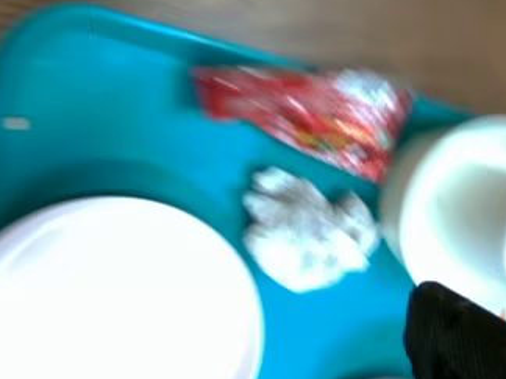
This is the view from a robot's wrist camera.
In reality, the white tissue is 8 cm wide.
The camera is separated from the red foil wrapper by 30 cm.
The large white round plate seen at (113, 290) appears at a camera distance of 31 cm.
